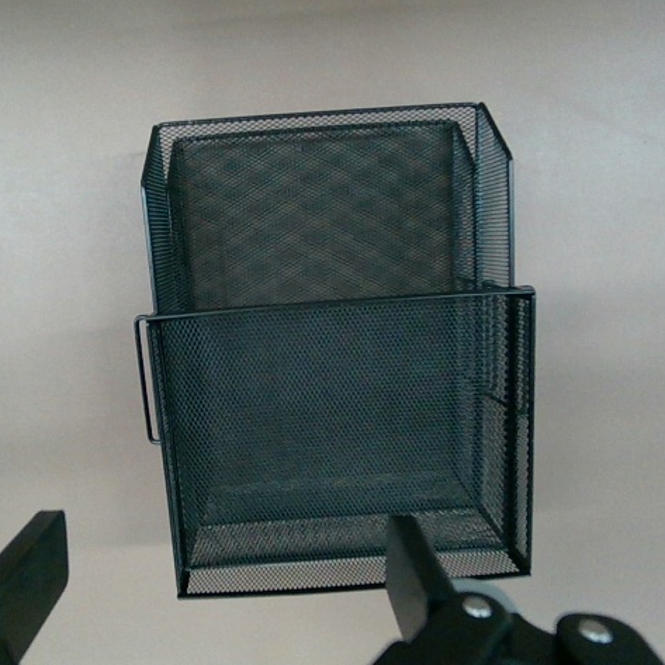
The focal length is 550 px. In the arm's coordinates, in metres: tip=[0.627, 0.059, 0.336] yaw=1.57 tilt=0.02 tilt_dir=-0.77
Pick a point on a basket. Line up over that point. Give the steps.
Basket: at (338, 333)
Going straight down, the gripper lands at: (258, 346)
Error right in the picture: about 0.072 m
Error up in the picture: about 0.011 m
Picture right, in the arm's axes = (cos(yaw), sin(yaw)) = (cos(1.57), sin(1.57)) = (0.001, 1.000)
Picture up, in the arm's axes = (-sin(yaw), cos(yaw)) = (-1.000, 0.001)
Move = error right * picture right + error up * picture up = 0.072 * (0.001, 1.000) + 0.011 * (-1.000, 0.001) = (-0.011, 0.072) m
New position = tip + move = (0.627, 0.059) + (-0.011, 0.072) = (0.616, 0.131) m
Distance to move = sqrt((-0.011)^2 + 0.072^2) = 0.073 m
Lined up already (within 0.02 m)? 0.073 >= 0.02, so no
